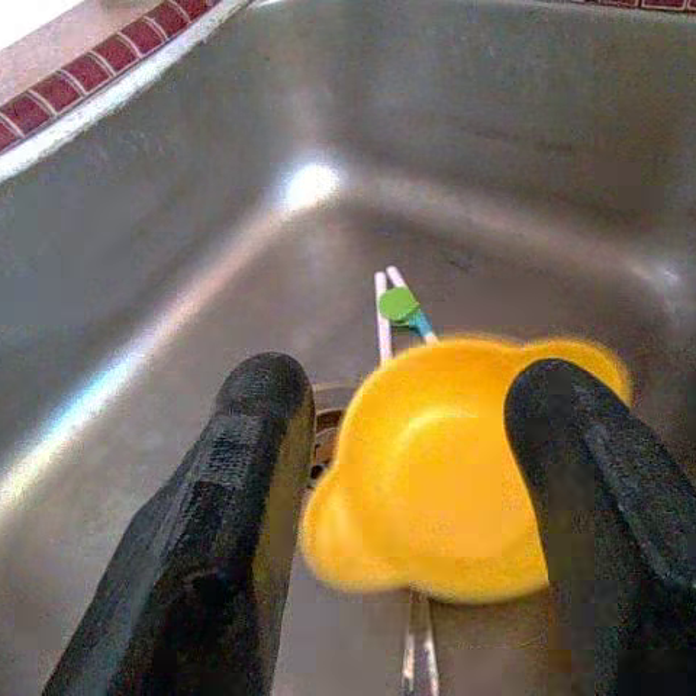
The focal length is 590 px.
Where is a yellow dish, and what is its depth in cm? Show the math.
Pixel: (422, 506)
Edge pixels: (407, 584), (516, 344)
Span in the image = √((516 − 407)² + (584 − 344)²) = 264 px
True span ≈ 10.9 cm
Depth = focal length × true span / span in the image = 590 × 10.9 / 264 = 24.4 cm
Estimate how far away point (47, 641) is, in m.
0.271
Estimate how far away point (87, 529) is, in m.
0.305
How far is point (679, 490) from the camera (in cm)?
6.6
